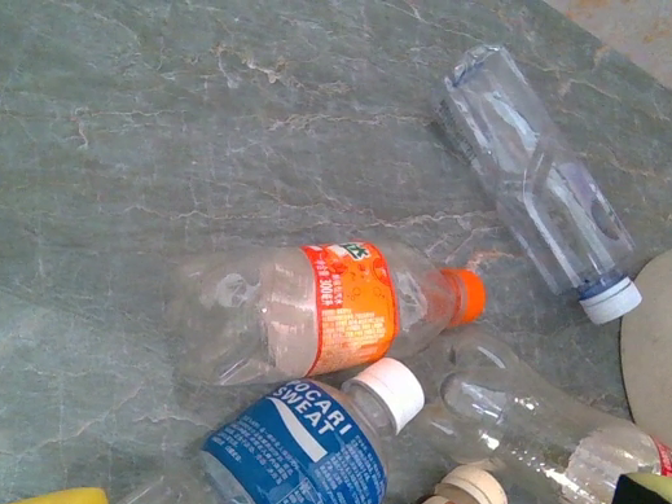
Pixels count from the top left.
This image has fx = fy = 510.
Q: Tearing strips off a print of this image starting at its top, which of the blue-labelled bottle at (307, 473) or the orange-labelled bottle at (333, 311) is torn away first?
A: the orange-labelled bottle
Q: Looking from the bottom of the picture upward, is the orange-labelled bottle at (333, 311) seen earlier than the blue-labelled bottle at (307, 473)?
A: no
